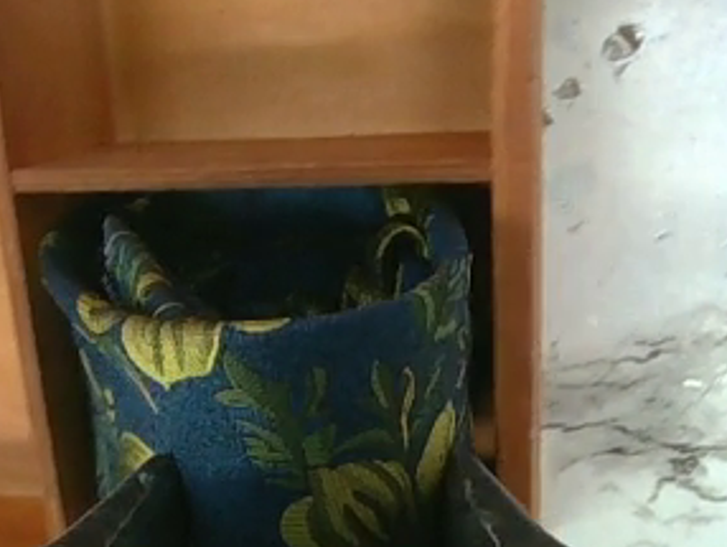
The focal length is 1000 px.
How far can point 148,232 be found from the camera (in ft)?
0.584

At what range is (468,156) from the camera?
158 millimetres

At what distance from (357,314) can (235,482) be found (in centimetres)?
2.9

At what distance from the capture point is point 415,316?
0.132 meters

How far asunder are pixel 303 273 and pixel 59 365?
48 mm

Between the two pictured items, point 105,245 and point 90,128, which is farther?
point 90,128

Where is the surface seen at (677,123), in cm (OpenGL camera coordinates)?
(6.0, 2.8, -19.3)

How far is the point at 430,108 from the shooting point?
7.75 inches

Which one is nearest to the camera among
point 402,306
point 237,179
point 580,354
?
point 402,306

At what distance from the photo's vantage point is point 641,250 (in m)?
0.200

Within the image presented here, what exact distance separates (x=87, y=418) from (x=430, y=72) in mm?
94

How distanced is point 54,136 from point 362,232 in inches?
2.34

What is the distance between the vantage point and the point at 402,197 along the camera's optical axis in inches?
6.63

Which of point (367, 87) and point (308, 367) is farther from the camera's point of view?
point (367, 87)

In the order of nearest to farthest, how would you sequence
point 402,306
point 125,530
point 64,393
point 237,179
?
point 125,530 < point 402,306 < point 237,179 < point 64,393

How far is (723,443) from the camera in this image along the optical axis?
0.206 metres

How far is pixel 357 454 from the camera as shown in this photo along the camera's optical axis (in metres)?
0.132

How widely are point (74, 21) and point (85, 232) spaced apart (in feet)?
0.147

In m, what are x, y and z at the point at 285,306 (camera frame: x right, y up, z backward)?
(-0.013, -0.006, -0.173)

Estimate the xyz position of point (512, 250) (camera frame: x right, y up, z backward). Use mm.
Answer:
(23, 3, -156)

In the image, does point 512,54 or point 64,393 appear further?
point 64,393

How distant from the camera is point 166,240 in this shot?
178mm

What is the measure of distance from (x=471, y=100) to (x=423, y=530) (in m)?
0.090
